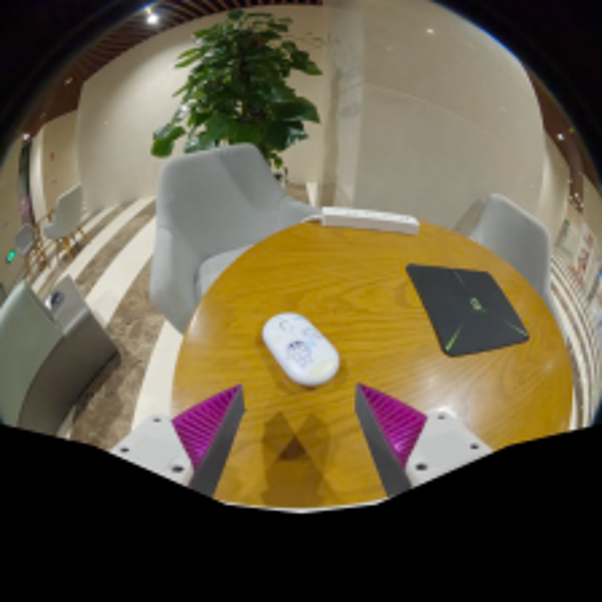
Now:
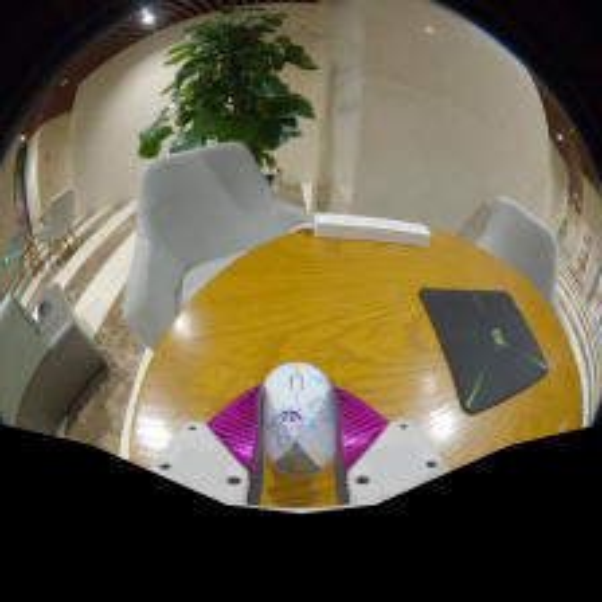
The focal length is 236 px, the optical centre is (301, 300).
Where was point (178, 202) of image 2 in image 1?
[196, 198]
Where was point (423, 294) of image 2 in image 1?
[409, 268]
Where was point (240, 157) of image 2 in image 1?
[252, 157]
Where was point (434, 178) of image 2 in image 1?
[429, 177]
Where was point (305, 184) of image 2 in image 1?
[310, 183]
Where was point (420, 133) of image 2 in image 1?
[416, 136]
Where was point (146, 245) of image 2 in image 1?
[167, 236]
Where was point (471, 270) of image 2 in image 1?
[455, 253]
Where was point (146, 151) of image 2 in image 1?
[159, 151]
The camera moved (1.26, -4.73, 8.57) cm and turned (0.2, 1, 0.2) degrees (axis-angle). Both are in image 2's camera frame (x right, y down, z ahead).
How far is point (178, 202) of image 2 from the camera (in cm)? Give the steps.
Same point in image 1: (196, 198)
Lens distortion: too large to triangulate
Estimated depth ≈ 74.0 cm
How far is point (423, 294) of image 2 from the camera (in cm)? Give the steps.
Same point in image 1: (409, 268)
Lens distortion: too large to triangulate
Estimated depth ≈ 31.0 cm
